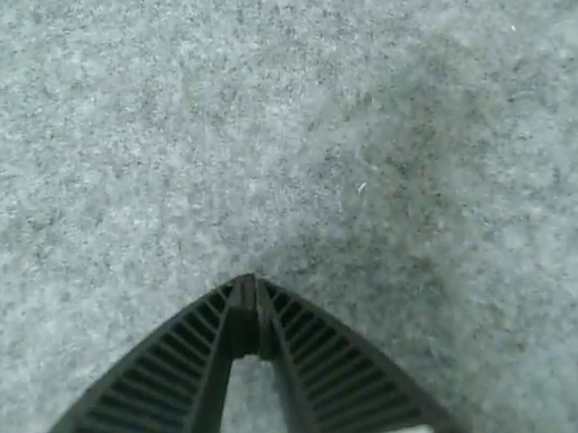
what is distance of pixel (484, 168) to the camera
[a] 4.2 inches
[b] 6.6 inches
b
In this picture, how far from the camera is pixel (175, 195)?
[a] 6.6 inches
[b] 11.2 inches
a
What's the camera depth reading for pixel (138, 193)?
[a] 3.6 inches
[b] 2.0 inches
[c] 1.1 inches
[d] 6.6 inches
d
